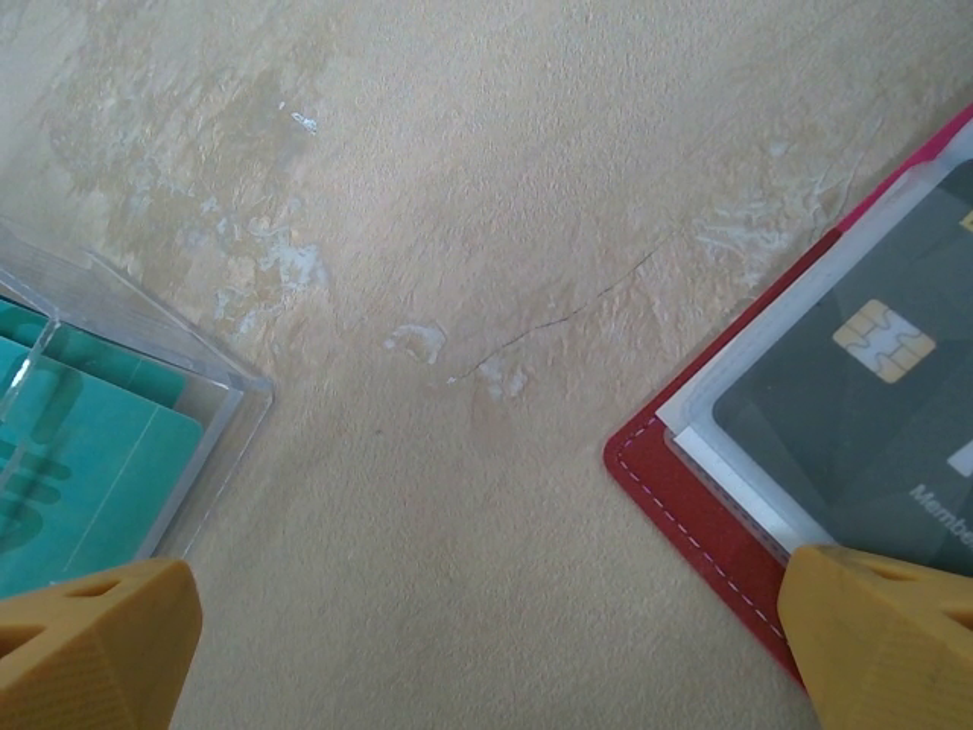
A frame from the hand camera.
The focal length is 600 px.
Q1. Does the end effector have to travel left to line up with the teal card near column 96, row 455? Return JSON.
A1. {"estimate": true}

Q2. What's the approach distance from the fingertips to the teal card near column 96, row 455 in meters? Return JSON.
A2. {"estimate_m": 0.039}

